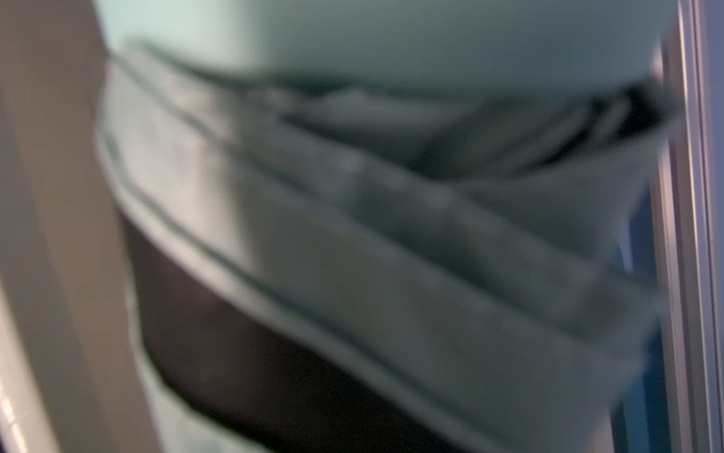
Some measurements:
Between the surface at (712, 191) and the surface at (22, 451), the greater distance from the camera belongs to the surface at (712, 191).
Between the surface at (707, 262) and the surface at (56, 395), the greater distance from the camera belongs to the surface at (707, 262).
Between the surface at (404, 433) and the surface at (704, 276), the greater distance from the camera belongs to the surface at (704, 276).
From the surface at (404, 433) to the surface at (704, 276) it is 41.1 centimeters.
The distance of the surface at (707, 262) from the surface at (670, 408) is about 13.8 centimeters.
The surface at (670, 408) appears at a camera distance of 37.0 centimeters.
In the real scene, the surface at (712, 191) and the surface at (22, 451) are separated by 45.4 centimeters, point to point.
